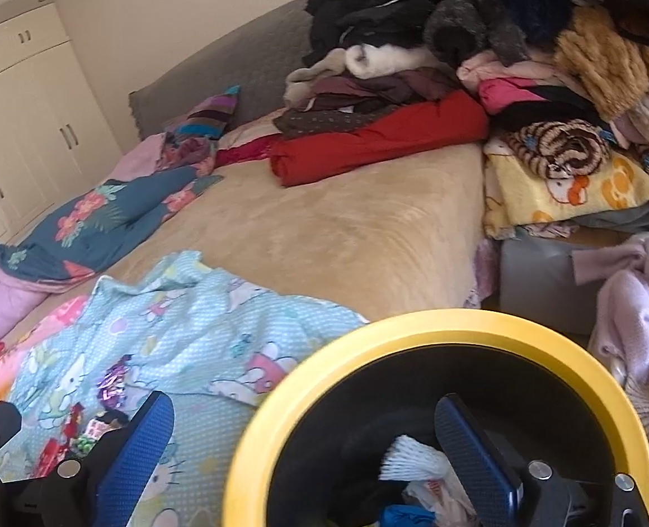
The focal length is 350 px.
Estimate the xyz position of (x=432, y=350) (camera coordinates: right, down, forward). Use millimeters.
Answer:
(86, 66, 254)

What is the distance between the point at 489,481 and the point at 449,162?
2.217 ft

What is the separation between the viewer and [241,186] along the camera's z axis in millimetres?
969

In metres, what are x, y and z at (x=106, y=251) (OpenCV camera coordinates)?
(-0.619, -0.050, 0.838)

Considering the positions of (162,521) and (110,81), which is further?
(110,81)

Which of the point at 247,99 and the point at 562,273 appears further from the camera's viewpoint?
the point at 247,99

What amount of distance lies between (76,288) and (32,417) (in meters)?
0.562

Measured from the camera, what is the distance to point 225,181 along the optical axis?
1.108 metres

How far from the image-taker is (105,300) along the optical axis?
0.567 m

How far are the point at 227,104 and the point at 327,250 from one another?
4.441 feet

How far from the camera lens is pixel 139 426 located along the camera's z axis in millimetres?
80

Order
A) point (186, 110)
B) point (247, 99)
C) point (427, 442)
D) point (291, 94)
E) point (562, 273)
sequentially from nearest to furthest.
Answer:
1. point (427, 442)
2. point (562, 273)
3. point (291, 94)
4. point (247, 99)
5. point (186, 110)

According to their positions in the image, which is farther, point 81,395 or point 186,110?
point 186,110

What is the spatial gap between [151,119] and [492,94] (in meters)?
2.041

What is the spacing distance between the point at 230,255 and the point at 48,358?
37.8cm

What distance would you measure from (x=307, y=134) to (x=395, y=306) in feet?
1.761

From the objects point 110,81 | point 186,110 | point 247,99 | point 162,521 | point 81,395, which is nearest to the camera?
point 162,521

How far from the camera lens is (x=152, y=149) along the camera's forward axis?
1.334 m

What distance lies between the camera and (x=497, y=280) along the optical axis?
747mm

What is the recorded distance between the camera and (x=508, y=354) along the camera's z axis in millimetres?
233

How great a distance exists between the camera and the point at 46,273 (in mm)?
818

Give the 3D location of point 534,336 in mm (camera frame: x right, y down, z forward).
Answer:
(160, 50, 221)

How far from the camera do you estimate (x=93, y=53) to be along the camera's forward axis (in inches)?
79.07
